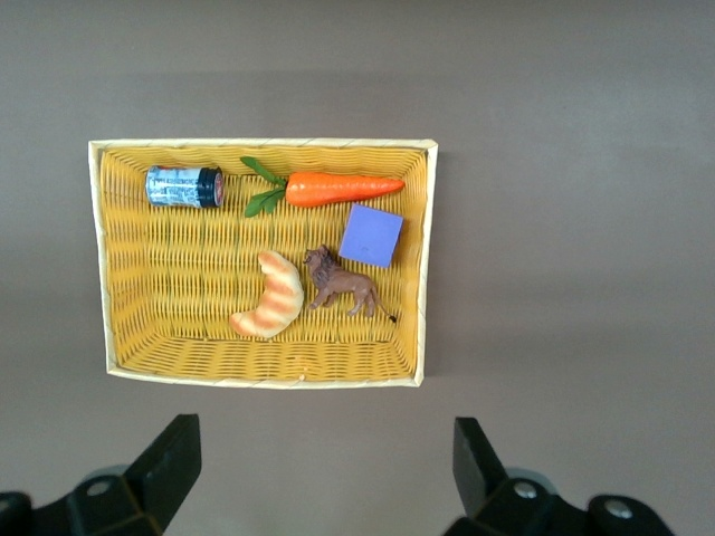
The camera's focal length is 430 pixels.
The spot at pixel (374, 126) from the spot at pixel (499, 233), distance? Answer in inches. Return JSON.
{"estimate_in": 8.2}
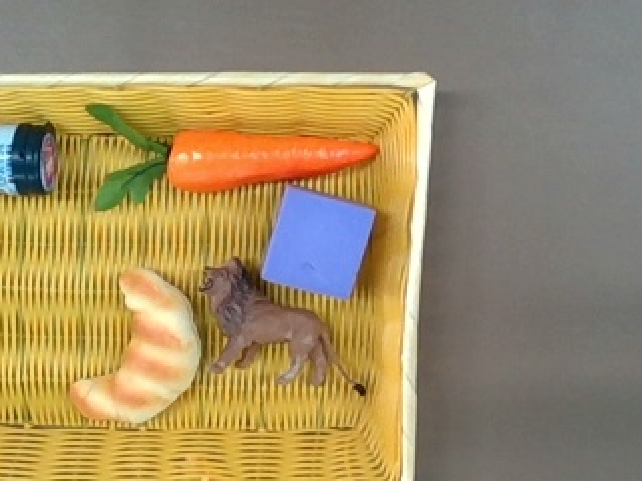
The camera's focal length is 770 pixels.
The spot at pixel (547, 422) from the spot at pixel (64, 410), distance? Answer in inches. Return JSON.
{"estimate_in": 14.2}
